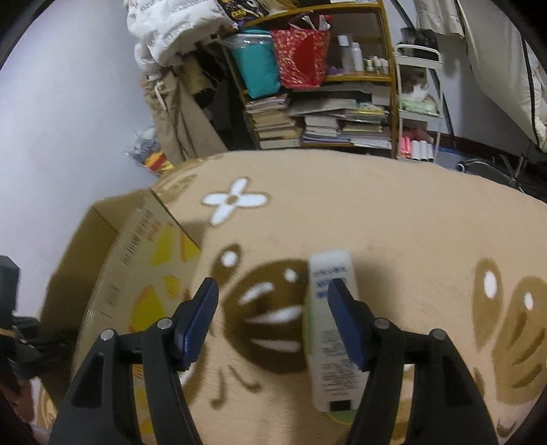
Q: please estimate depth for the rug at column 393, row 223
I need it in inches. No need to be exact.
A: 8 inches.
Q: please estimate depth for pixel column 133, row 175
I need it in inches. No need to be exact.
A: 39 inches.
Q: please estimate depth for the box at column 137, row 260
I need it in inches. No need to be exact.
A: 6 inches.
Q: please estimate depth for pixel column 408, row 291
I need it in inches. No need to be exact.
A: 6 inches.
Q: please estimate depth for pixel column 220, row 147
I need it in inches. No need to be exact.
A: 39 inches.
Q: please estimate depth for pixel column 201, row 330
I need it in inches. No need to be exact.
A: 3 inches.
